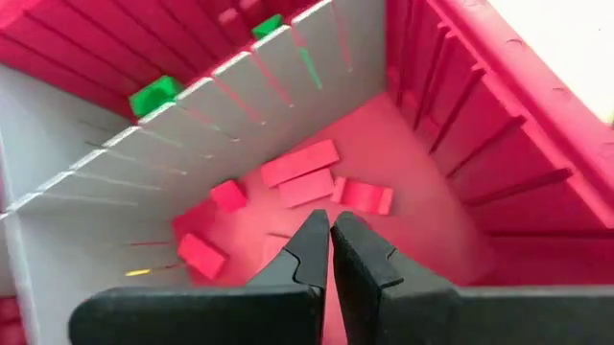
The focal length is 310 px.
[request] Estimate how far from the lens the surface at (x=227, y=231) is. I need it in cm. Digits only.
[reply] 38.6
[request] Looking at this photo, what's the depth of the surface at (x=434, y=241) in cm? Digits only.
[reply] 32.8
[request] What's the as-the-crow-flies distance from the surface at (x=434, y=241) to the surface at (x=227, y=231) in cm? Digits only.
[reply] 23.9
